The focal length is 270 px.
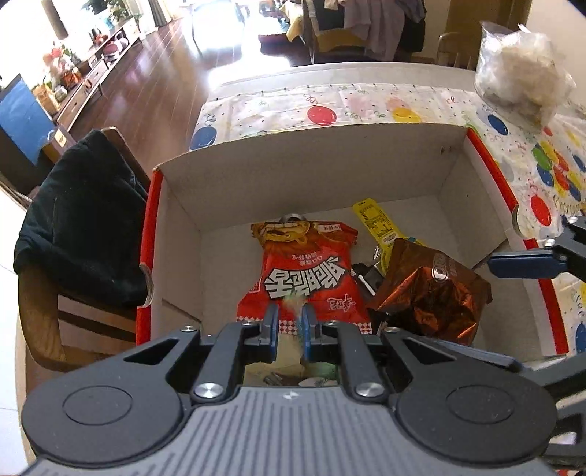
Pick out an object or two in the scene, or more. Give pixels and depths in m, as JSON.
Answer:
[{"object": "narrow yellow packet", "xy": [377, 221], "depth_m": 0.240}, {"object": "red snack bag", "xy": [304, 274], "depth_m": 0.209}, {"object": "open cardboard box", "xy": [311, 161], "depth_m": 0.223}]

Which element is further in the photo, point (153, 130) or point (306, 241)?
point (153, 130)

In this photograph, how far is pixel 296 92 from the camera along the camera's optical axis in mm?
394

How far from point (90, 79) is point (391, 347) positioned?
295.4 centimetres

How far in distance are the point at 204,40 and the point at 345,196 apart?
3191 mm

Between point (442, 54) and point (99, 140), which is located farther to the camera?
point (442, 54)

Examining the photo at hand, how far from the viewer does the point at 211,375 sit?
66 millimetres

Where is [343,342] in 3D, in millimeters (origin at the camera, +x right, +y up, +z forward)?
(18, -33, 86)

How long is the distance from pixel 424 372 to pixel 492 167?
7.79 inches

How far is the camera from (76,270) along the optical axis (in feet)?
1.118

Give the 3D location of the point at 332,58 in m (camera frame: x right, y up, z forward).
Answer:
(0.300, 1.309, 1.600)

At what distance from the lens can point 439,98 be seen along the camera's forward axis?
0.373m

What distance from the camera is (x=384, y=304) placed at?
0.557ft

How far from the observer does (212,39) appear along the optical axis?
2.298m

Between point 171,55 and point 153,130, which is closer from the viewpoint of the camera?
point 153,130

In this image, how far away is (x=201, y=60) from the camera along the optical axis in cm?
203.8

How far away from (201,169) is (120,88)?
2.880 meters

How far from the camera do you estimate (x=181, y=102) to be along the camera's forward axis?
1708mm
